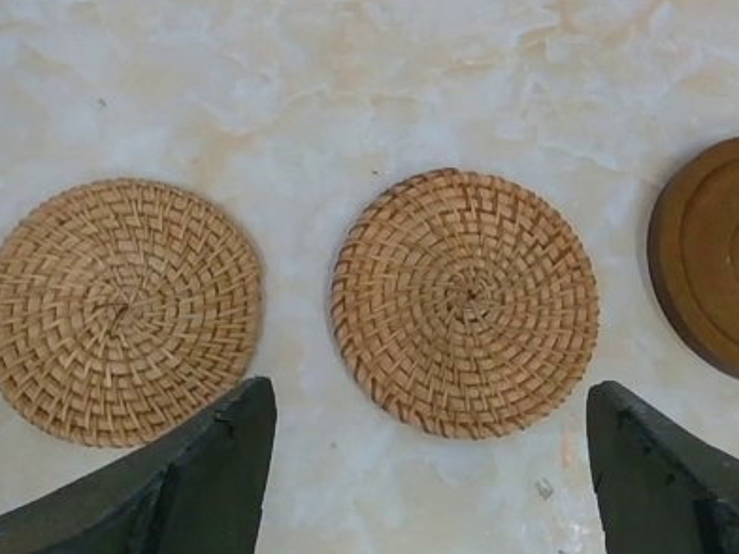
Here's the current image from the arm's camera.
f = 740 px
How far is the point at (70, 66) away from the point at (217, 149), in cm? 6.6
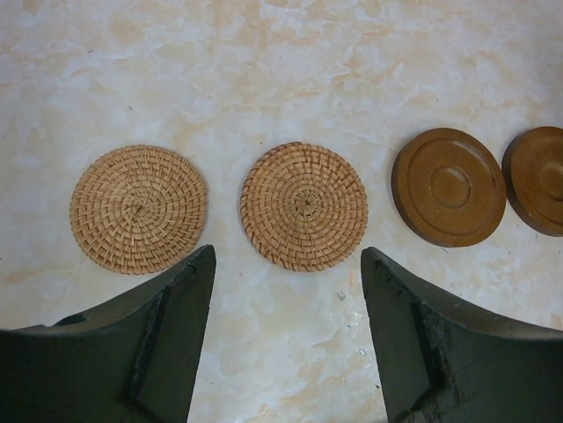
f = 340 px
How far is the point at (19, 258) away from the point at (155, 185), in cm? 10.6
